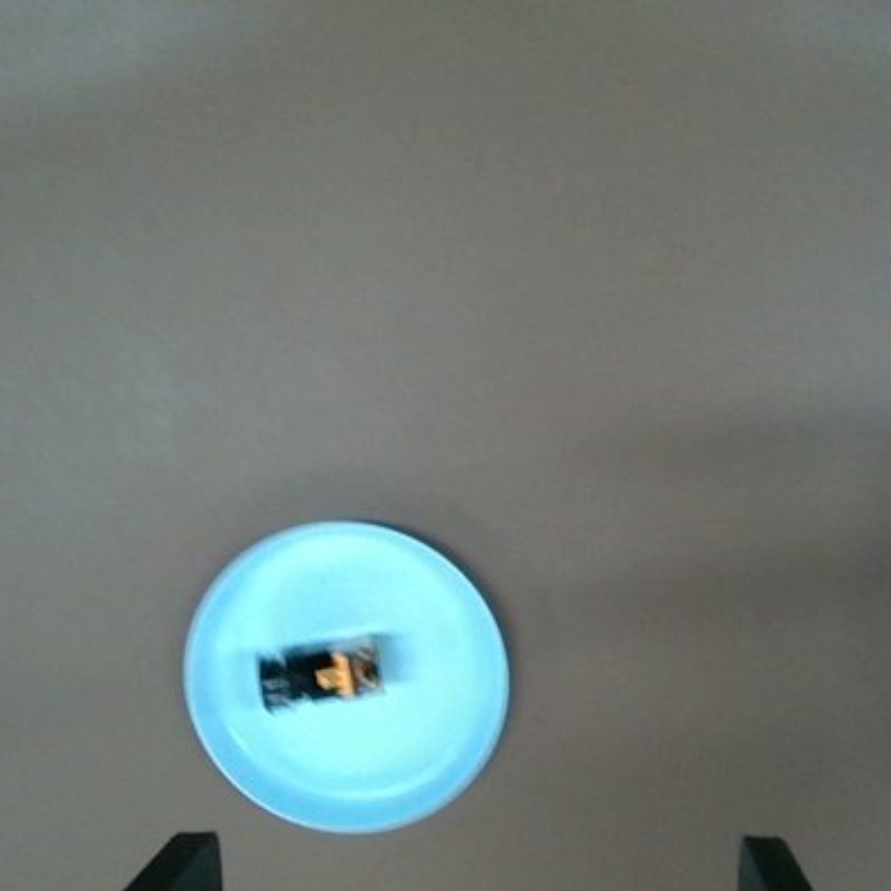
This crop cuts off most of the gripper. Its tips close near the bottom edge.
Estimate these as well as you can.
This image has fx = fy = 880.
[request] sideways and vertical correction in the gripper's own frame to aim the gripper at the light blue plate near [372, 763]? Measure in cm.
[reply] Left: 8.9cm, then down: 9.6cm.
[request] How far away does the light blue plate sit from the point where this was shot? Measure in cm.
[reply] 52.8cm.
